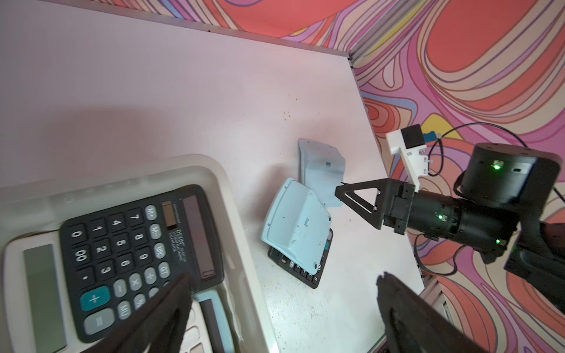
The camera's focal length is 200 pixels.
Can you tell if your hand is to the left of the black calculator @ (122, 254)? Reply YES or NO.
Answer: NO
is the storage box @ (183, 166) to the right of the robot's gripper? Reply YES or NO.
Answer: NO
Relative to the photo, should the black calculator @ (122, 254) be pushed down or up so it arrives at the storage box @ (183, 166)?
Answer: up
